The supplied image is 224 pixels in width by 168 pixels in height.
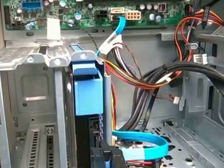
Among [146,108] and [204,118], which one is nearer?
[204,118]

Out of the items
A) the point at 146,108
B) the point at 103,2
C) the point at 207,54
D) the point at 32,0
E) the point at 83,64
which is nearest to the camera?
the point at 83,64

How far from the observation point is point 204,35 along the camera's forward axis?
0.30m

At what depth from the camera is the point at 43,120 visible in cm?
32.9

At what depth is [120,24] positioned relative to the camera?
0.862 feet

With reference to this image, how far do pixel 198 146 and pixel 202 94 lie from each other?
66 mm

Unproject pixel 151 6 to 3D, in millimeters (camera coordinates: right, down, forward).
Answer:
(50, -101, 306)

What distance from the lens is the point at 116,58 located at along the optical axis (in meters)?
0.31

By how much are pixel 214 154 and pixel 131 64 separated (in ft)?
0.50

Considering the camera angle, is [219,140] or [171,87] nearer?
[219,140]

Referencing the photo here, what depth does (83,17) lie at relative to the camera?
0.29m

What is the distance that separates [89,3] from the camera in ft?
0.94

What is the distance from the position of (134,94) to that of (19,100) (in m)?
0.15

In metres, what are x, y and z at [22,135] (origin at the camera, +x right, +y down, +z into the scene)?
(-0.126, 0.072, 0.326)

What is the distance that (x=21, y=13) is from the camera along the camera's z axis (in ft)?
0.90

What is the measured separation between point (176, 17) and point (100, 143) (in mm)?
219

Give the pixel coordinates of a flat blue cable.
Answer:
(156, 152)

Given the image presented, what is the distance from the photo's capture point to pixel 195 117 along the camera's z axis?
0.35m
